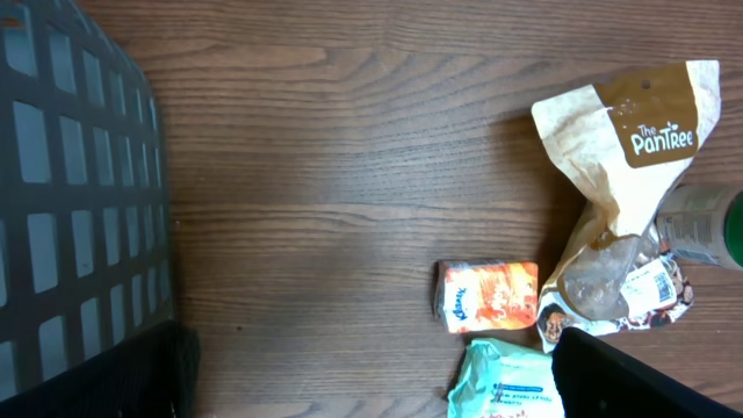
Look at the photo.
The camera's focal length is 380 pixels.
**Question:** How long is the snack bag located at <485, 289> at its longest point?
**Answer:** Around 3.1in, longest side.

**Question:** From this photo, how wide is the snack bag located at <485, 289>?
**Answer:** Best guess: 2.1in.

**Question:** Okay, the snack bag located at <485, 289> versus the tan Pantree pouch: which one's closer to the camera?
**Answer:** Closer: the tan Pantree pouch

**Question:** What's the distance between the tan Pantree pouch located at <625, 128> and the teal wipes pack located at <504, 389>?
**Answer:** About 8.3in, straight-line.

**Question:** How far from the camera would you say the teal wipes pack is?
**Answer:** Maybe 11.6in.

